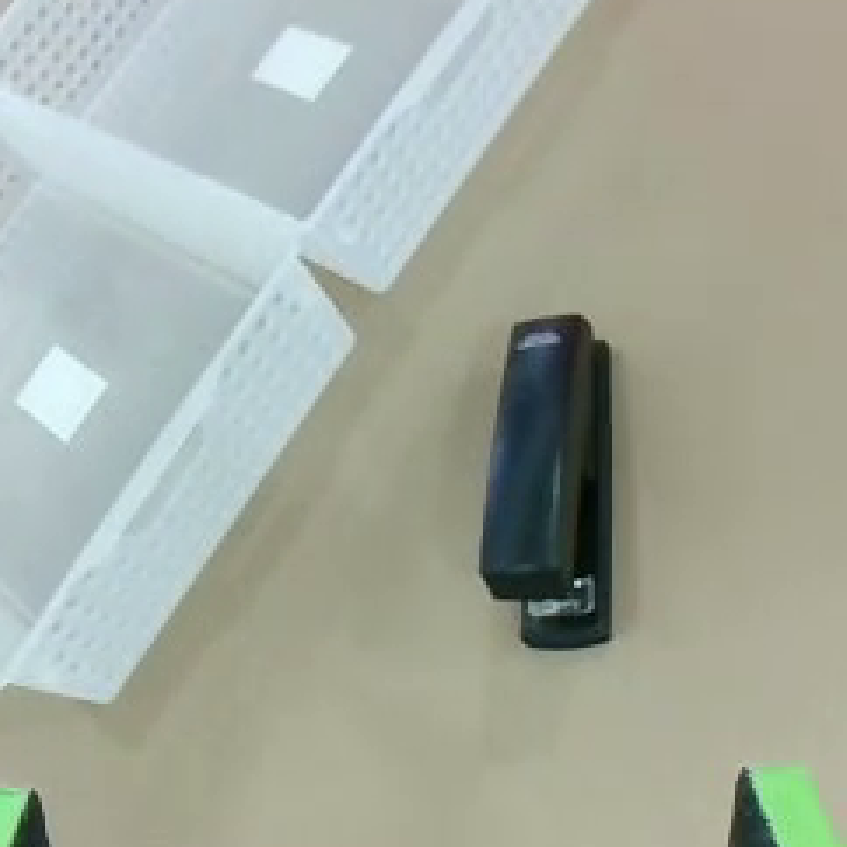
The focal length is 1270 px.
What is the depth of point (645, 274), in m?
0.495
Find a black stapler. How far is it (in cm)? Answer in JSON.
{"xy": [547, 530], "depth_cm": 41.1}
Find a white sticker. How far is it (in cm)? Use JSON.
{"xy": [306, 57], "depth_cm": 63.3}
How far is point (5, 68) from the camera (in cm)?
66.1
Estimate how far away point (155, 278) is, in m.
0.619
